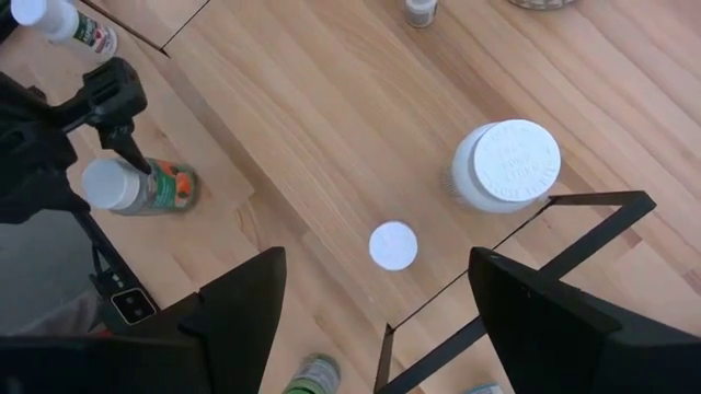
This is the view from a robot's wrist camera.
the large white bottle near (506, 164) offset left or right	Right: 8.6 cm
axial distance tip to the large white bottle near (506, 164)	11.5 cm
